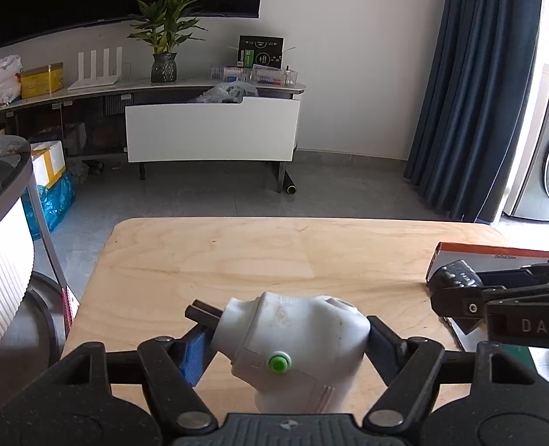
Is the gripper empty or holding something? The gripper is holding something between its fingers.
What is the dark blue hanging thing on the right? It is a curtain.
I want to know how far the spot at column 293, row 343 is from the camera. 11.5 cm
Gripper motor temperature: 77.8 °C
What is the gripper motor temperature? 77.8 °C
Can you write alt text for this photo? A black robot gripper holds a white object with a green button over a light wooden table in a room.
